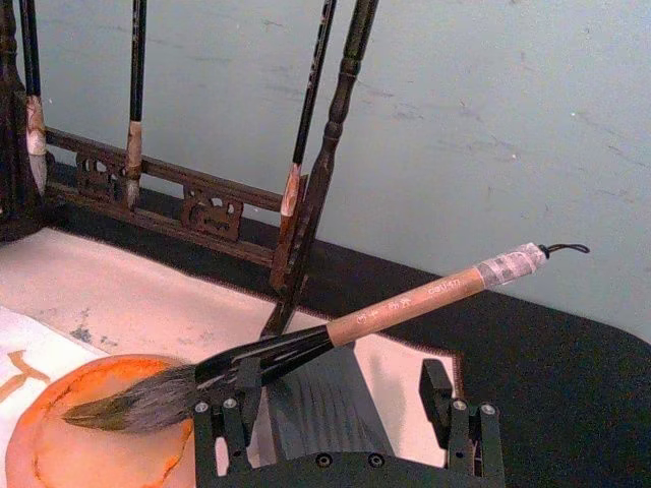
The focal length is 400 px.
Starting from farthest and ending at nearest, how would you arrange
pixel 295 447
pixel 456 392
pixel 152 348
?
pixel 456 392, pixel 152 348, pixel 295 447

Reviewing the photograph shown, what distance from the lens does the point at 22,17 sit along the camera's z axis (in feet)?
0.87

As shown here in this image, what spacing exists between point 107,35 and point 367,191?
1.135ft

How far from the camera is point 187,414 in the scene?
0.19m

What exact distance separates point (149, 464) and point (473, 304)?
345 millimetres

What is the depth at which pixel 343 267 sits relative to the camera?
442 mm

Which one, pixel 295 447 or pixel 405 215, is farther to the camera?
pixel 405 215

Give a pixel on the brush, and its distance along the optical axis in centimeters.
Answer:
[397, 306], 20.1 centimeters

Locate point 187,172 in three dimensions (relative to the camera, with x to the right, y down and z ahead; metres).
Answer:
(-0.102, -0.054, 0.300)

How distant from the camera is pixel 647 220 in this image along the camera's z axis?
16.10 inches

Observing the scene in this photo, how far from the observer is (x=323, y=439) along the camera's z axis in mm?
196

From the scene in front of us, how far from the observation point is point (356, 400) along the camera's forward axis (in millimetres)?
220

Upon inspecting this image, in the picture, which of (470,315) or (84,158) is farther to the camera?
(470,315)

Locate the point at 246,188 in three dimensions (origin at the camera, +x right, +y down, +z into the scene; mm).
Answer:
(-57, -41, 298)

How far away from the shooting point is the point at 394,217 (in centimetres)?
46.5

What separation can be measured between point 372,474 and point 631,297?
1.582 ft

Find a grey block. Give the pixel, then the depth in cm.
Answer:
[315, 398], 21.6 cm

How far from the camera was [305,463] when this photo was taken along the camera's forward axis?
0.10 metres

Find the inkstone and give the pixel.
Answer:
(41, 447)

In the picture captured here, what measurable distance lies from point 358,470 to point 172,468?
13.3 cm
